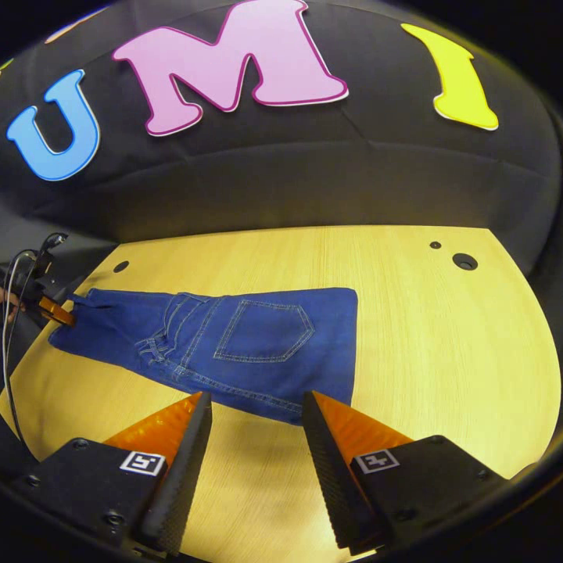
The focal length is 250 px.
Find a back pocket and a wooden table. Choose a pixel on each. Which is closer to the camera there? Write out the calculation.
Back pocket: pixel (262, 332), depth ≈ 36.1 cm
Wooden table: pixel (435, 360), depth ≈ 25.5 cm
Depths: 25.5 < 36.1
Answer: wooden table
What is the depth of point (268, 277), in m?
0.476
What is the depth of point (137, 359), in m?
0.377
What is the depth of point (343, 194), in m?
0.459
